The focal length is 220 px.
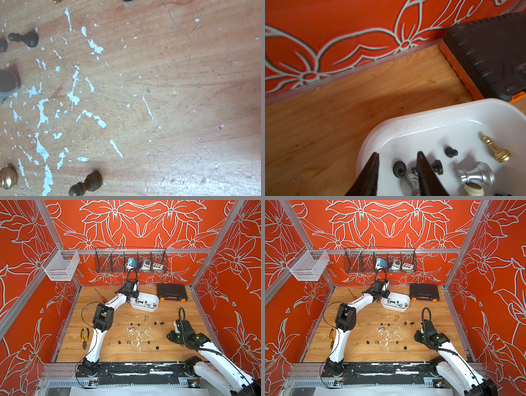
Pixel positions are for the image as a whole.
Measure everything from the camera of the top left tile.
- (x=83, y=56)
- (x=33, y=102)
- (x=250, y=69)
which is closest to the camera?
(x=250, y=69)

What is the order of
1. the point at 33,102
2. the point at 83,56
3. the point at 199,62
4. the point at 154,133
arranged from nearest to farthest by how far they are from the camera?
the point at 199,62 < the point at 154,133 < the point at 83,56 < the point at 33,102

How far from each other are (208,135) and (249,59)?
5.9 centimetres

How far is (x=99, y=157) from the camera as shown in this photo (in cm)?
22.4

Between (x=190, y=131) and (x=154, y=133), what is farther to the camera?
(x=154, y=133)

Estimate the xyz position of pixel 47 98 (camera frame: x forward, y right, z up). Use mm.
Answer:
(265, -85, 0)

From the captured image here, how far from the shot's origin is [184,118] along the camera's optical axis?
0.539 ft

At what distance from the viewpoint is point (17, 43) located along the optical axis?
290mm

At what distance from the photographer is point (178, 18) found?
16.1 cm

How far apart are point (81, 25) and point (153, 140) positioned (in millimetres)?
124

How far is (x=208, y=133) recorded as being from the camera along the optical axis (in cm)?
15.3

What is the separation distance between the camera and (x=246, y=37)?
0.130 m

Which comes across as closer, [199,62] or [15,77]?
[199,62]

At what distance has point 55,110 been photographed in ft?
0.849

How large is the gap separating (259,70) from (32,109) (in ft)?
0.815

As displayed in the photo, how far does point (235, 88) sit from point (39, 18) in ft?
0.718

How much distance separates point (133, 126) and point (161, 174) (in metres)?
0.045

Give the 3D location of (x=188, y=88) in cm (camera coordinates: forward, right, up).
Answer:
(16.0, 4.5, 0.7)

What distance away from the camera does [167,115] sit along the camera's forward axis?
174 mm

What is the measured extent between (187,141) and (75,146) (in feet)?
0.415

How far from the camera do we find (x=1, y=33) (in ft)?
1.011

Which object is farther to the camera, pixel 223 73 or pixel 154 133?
pixel 154 133

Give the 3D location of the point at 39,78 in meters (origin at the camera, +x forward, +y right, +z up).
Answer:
(0.271, -0.094, 0.020)
